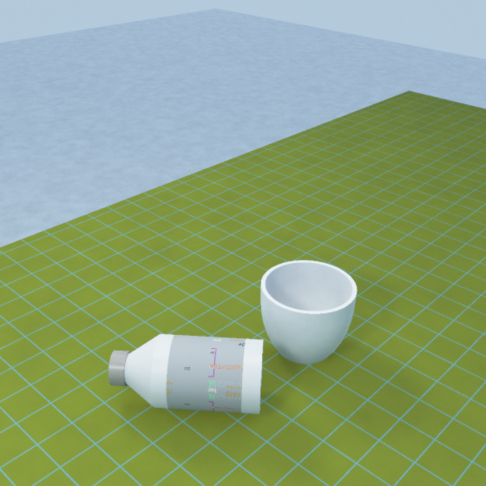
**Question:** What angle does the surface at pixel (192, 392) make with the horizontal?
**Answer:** 79°

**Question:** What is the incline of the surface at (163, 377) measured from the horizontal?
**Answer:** 59°

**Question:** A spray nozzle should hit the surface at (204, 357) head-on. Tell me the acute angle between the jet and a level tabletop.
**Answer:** 67°

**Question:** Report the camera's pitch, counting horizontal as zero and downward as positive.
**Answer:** 30°

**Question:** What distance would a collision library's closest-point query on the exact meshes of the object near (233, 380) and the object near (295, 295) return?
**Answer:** 2 cm

